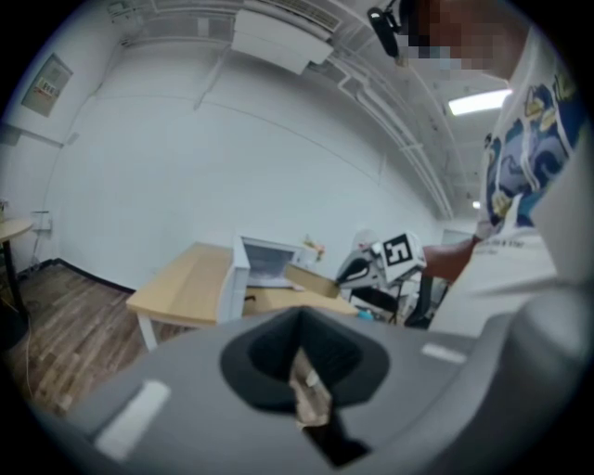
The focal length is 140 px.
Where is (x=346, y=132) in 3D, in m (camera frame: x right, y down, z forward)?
(0.686, -1.492, 1.662)

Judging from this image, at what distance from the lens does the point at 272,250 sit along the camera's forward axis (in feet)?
2.60

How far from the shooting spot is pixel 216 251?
107.0 cm

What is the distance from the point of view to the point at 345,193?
1771 mm

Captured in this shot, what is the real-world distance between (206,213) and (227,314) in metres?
1.19

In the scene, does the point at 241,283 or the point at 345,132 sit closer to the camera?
the point at 241,283

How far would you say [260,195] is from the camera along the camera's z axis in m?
1.33

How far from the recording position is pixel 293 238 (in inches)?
61.04

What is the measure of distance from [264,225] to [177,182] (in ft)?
3.04

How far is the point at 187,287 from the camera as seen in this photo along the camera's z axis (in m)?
0.48

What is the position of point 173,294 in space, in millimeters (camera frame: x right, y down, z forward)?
(-470, 217, 400)

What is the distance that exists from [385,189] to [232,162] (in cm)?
237.8

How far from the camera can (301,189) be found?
149.7 centimetres

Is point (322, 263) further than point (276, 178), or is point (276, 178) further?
point (322, 263)

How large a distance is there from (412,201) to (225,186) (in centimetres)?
370.2

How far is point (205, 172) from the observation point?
3.546 feet

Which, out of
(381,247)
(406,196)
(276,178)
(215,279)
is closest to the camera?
(381,247)

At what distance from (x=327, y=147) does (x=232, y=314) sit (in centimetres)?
190.3

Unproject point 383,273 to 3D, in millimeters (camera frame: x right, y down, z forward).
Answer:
(172, 74, 252)

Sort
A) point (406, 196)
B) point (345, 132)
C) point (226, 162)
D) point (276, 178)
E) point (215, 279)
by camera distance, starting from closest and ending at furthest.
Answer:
point (215, 279), point (226, 162), point (276, 178), point (345, 132), point (406, 196)

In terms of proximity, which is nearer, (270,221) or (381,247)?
(381,247)

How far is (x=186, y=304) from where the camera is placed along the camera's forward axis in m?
0.38

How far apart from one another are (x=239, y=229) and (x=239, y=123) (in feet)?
3.54
